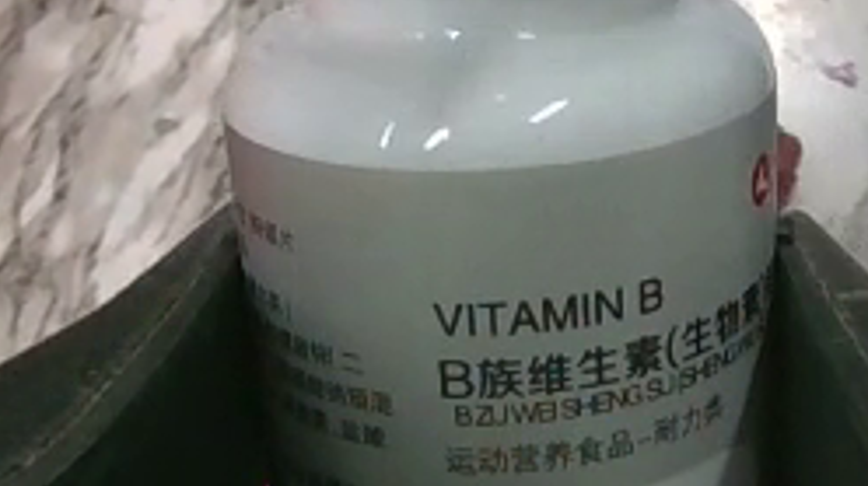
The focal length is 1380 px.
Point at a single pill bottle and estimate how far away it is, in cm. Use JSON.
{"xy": [509, 403], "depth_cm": 10.7}
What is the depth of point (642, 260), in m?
0.107
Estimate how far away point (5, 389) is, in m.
0.094
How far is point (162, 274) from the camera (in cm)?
12.2
